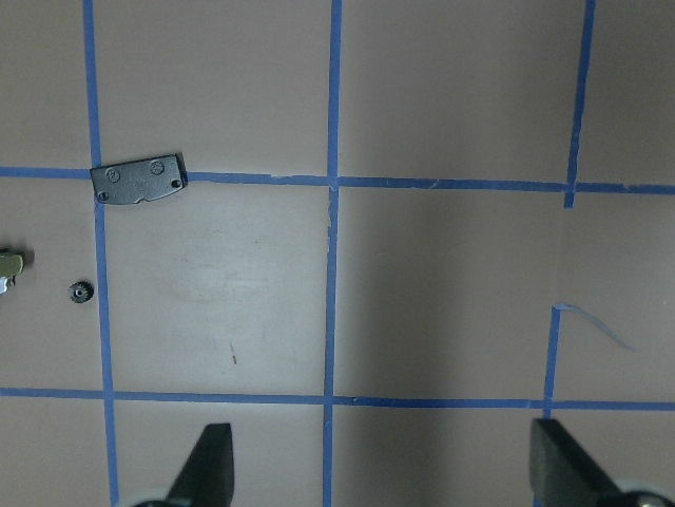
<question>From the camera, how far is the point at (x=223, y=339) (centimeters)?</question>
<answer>53.0 cm</answer>
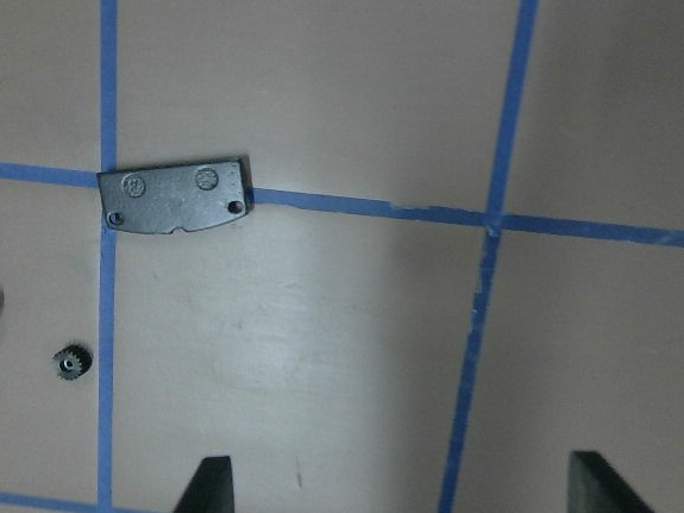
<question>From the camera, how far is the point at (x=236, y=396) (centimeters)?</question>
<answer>37.5 cm</answer>
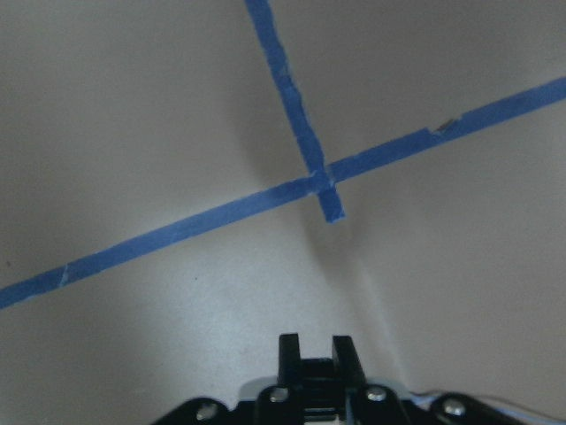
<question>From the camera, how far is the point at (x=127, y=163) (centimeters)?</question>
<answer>19.9 cm</answer>
